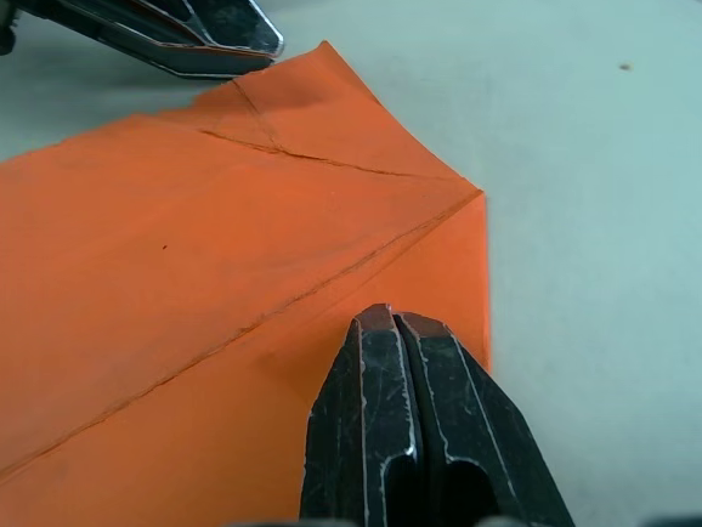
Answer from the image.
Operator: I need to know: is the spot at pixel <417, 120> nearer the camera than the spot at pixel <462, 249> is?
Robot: no
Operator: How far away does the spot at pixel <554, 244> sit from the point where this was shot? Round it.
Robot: 12 centimeters
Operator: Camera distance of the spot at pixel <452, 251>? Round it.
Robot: 12 centimeters
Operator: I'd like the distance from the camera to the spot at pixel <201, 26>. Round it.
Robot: 13 centimeters
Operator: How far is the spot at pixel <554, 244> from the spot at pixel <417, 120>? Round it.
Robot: 6 centimeters
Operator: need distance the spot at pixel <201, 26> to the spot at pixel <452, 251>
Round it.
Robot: 9 centimeters
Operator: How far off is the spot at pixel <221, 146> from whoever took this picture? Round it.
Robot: 13 centimeters
